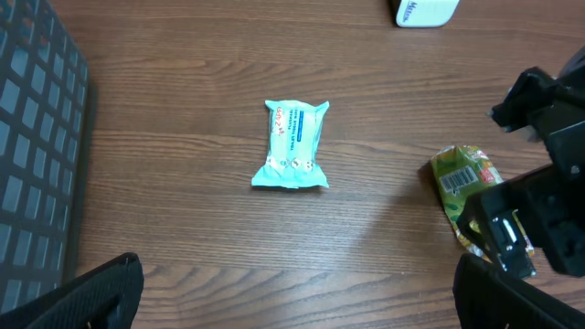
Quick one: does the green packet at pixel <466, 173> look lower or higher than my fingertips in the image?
higher
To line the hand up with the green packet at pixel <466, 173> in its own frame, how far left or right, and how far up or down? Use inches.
right: 7, then down: 3
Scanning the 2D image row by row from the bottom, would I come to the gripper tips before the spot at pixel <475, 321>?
no
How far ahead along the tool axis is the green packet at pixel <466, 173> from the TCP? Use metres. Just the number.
0.21
